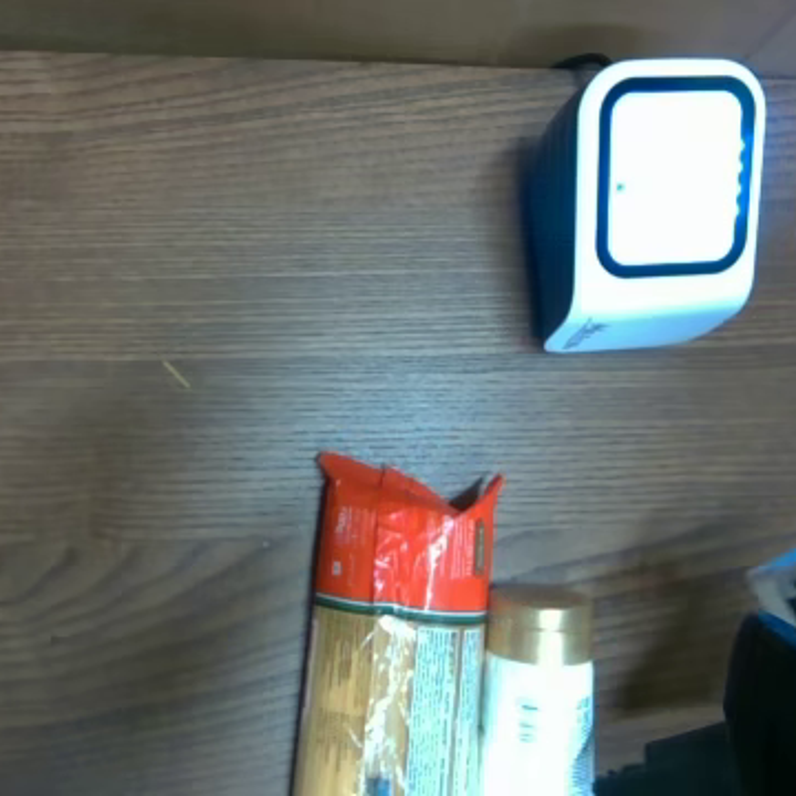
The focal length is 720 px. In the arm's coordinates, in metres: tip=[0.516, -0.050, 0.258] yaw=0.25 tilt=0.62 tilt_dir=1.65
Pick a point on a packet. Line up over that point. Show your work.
Packet: at (388, 642)
Where the gripper would land: (266, 551)
Error right in the image ≈ 0.053 m
Error up in the image ≈ -0.036 m
Image right, in the arm's axes = (cos(yaw), sin(yaw)) = (cos(0.25), sin(0.25)) = (0.969, 0.247)
Image up, in the arm's axes = (-sin(yaw), cos(yaw)) = (-0.247, 0.969)
Move = error right × image right + error up × image up = 0.053 × (0.969, 0.247) + (-0.036) × (-0.247, 0.969) = (0.060, -0.022) m
New position = tip + move = (0.516, -0.050) + (0.060, -0.022) = (0.576, -0.072) m
Distance to move = √(0.060² + (-0.022)²) = 0.064 m
Lined up before moving (within 0.02 m)? 0.064 ≥ 0.02, so no
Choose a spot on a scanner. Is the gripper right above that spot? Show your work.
Scanner: at (655, 204)
Where the gripper would land: (266, 551)
Error right in the image ≈ 0.166 m
Error up in the image ≈ 0.158 m
Image right, in the arm's axes = (cos(yaw), sin(yaw)) = (cos(0.25), sin(0.25)) = (0.969, 0.247)
Image up, in the arm's axes = (-sin(yaw), cos(yaw)) = (-0.247, 0.969)
Move = error right × image right + error up × image up = 0.166 × (0.969, 0.247) + 0.158 × (-0.247, 0.969) = (0.122, 0.194) m
New position = tip + move = (0.516, -0.050) + (0.122, 0.194) = (0.638, 0.144) m
Distance to move = √(0.122² + 0.194²) = 0.229 m
Lined up (within 0.02 m)? 0.229 ≥ 0.02, so no
